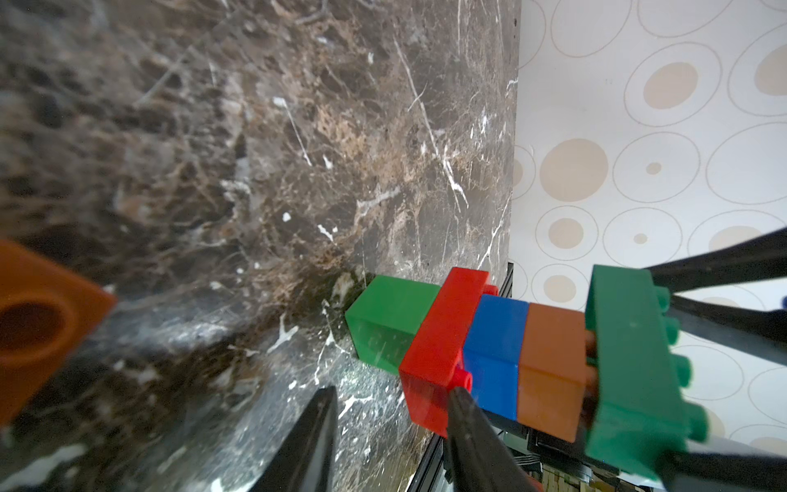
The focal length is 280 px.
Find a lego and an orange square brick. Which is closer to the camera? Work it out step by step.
Lego: pixel (383, 316), depth ≈ 12.8 cm
Orange square brick: pixel (550, 395), depth ≈ 9.2 cm
Compare the depths: 9.2 < 12.8
Answer: orange square brick
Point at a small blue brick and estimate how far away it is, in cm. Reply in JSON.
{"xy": [493, 342], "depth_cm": 10.3}
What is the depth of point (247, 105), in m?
0.085
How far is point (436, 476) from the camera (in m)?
0.279
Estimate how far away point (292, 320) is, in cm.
10.8
